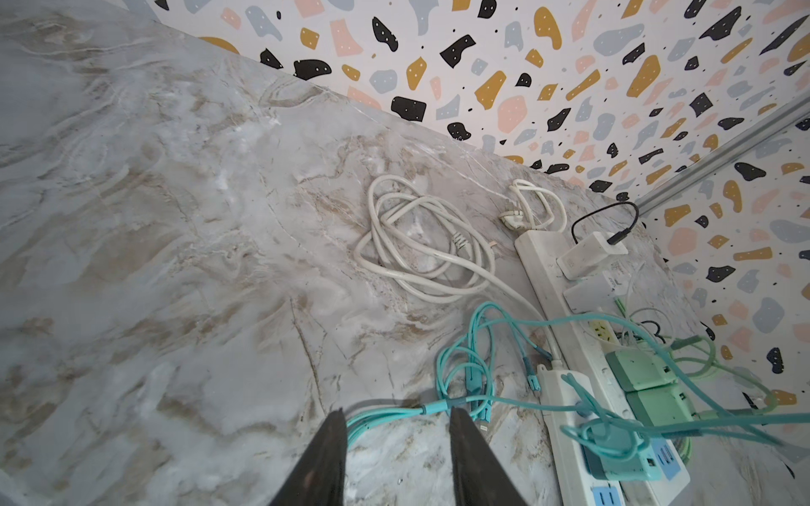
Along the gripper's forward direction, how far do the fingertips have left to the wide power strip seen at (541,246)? 284 mm forward.
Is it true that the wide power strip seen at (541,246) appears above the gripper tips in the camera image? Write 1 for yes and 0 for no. 1.
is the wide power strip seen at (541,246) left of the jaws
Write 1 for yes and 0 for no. 0
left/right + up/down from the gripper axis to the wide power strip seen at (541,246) 189 mm right, 65 mm down.
